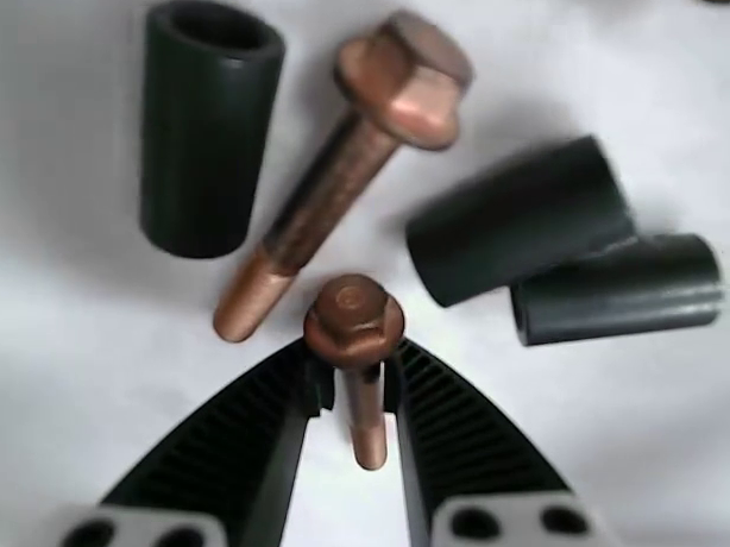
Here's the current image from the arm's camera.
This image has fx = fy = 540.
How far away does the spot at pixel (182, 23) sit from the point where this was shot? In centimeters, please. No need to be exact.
7cm.
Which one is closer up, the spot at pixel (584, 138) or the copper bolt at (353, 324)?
The spot at pixel (584, 138).
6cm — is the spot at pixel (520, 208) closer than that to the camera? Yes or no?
No.
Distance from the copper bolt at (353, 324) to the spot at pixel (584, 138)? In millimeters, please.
55mm.
